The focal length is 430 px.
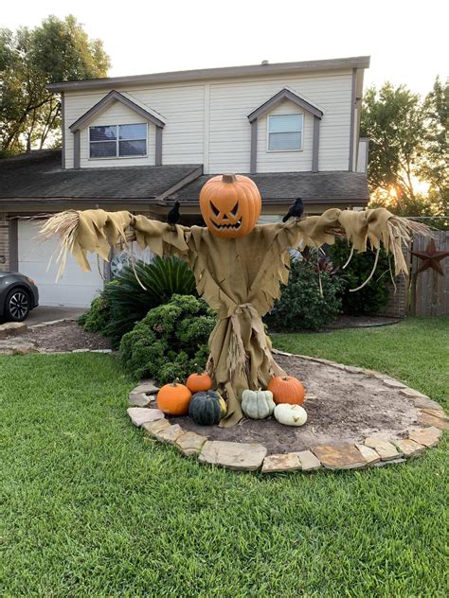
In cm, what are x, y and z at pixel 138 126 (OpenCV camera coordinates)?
(-244, -493, 1235)

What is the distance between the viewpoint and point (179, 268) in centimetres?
570

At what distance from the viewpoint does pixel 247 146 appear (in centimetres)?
1162

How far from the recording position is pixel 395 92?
26.3 meters

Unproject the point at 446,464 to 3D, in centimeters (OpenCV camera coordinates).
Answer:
(143, 107, 279)

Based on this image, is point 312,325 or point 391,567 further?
point 312,325

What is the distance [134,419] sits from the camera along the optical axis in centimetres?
344

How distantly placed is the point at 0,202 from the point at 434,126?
2463 cm

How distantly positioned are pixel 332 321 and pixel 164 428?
5.63 meters

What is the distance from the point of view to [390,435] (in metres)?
3.21

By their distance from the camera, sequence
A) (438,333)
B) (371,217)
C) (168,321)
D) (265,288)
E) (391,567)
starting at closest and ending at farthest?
(391,567)
(371,217)
(265,288)
(168,321)
(438,333)

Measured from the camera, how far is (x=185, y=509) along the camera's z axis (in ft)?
7.57

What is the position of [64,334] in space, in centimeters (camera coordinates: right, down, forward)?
(-263, 58, 712)

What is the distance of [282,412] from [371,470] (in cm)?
82

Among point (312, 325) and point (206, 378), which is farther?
point (312, 325)

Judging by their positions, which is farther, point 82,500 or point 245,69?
point 245,69

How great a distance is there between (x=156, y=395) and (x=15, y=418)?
121 centimetres

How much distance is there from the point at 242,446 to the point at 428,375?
293 cm

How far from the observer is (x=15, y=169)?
14125 millimetres

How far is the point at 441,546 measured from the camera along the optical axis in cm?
203

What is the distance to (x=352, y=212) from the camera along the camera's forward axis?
2941 mm

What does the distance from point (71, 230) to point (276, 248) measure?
1609 millimetres

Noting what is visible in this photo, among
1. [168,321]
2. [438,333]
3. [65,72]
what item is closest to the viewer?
[168,321]
